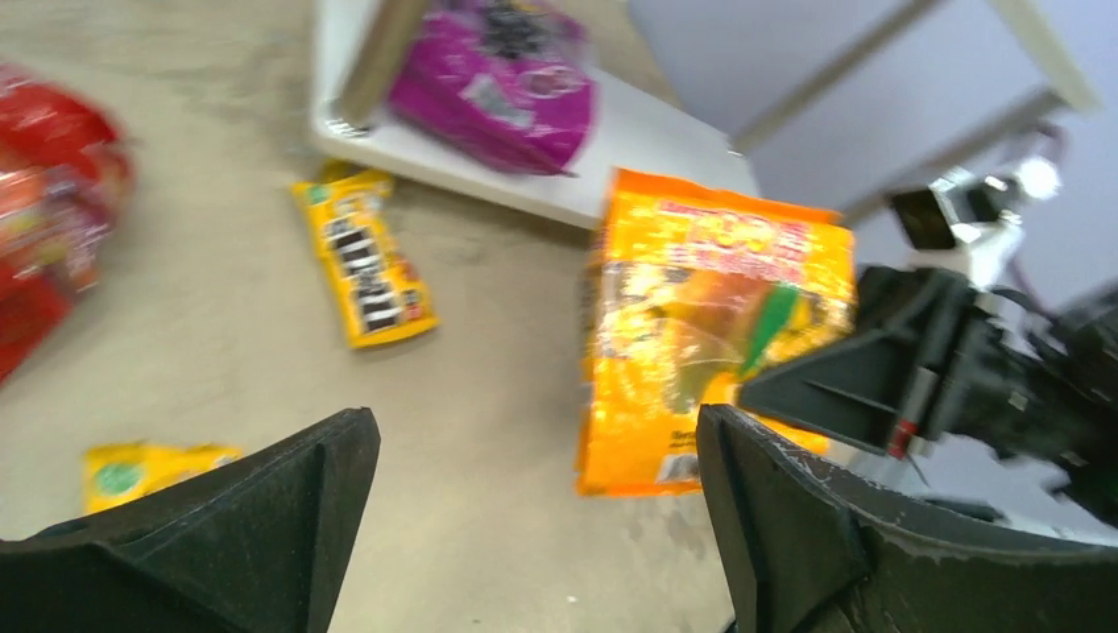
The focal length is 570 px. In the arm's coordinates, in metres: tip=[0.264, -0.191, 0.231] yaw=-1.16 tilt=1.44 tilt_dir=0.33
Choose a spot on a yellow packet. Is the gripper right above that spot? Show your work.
Yellow packet: pixel (720, 296)
Going straight down, the gripper lands at: (316, 556)
Error right in the image ≈ 0.119 m
Error up in the image ≈ 0.105 m
Image right, in the arm's axes = (cos(yaw), sin(yaw)) = (cos(-1.16), sin(-1.16)) = (0.399, -0.917)
Image up, in the arm's axes = (-sin(yaw), cos(yaw)) = (0.917, 0.399)
Move = error right × image right + error up × image up = 0.119 × (0.399, -0.917) + 0.105 × (0.917, 0.399) = (0.144, -0.067) m
New position = tip + move = (0.264, -0.191) + (0.144, -0.067) = (0.408, -0.258) m
Length of the move = √(0.144² + (-0.067)²) = 0.159 m
Lined up (within 0.02 m)? 0.159 ≥ 0.02, so no
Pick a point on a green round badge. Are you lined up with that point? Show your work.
Green round badge: pixel (117, 478)
Going straight down, the gripper lands at: (316, 556)
Error right in the image ≈ -0.094 m
Error up in the image ≈ 0.016 m
Image right, in the arm's axes = (cos(yaw), sin(yaw)) = (cos(-1.16), sin(-1.16)) = (0.399, -0.917)
Image up, in the arm's axes = (-sin(yaw), cos(yaw)) = (0.917, 0.399)
Move = error right × image right + error up × image up = -0.094 × (0.399, -0.917) + 0.016 × (0.917, 0.399) = (-0.023, 0.093) m
New position = tip + move = (0.264, -0.191) + (-0.023, 0.093) = (0.241, -0.098) m
Length of the move = √((-0.023)² + 0.093²) = 0.096 m
Lined up (within 0.02 m)? 0.096 ≥ 0.02, so no
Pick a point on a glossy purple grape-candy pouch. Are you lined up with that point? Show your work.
Glossy purple grape-candy pouch: pixel (495, 85)
Going straight down, the gripper lands at: (316, 556)
Error right in the image ≈ 0.015 m
Error up in the image ≈ 0.272 m
Image right, in the arm's axes = (cos(yaw), sin(yaw)) = (cos(-1.16), sin(-1.16)) = (0.399, -0.917)
Image up, in the arm's axes = (-sin(yaw), cos(yaw)) = (0.917, 0.399)
Move = error right × image right + error up × image up = 0.015 × (0.399, -0.917) + 0.272 × (0.917, 0.399) = (0.255, 0.095) m
New position = tip + move = (0.264, -0.191) + (0.255, 0.095) = (0.519, -0.096) m
Length of the move = √(0.255² + 0.095²) = 0.272 m
Lined up (within 0.02 m)? 0.272 ≥ 0.02, so no
